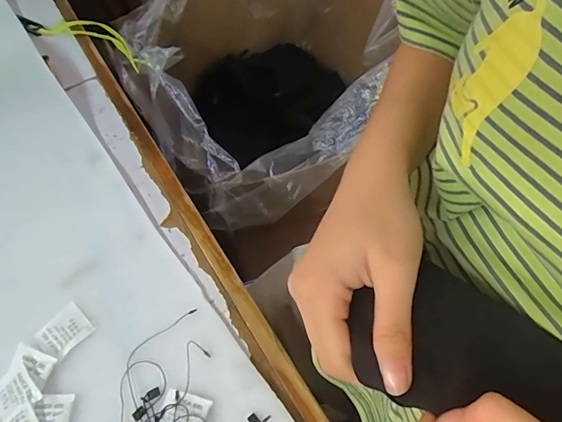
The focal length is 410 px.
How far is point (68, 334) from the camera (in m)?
0.371
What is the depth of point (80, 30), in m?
0.617
